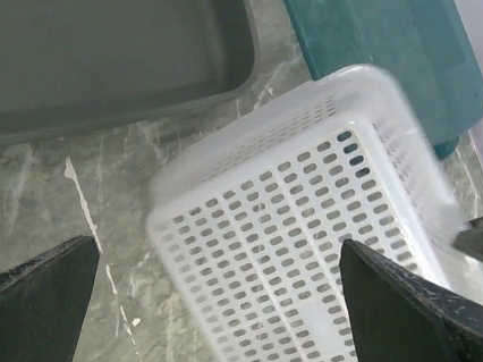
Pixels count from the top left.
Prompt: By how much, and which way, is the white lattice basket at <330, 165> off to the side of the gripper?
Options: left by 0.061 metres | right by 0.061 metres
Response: right by 0.061 metres

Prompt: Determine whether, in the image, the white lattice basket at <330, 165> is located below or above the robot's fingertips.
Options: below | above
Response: above

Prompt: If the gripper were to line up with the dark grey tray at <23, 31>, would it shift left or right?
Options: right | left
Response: left

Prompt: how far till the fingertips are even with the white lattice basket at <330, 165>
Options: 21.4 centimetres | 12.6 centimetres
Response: 12.6 centimetres

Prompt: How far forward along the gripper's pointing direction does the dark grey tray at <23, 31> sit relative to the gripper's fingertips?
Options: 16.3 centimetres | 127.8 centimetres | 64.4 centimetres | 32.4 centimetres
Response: 32.4 centimetres

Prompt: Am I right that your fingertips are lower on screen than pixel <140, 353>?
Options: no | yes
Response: no

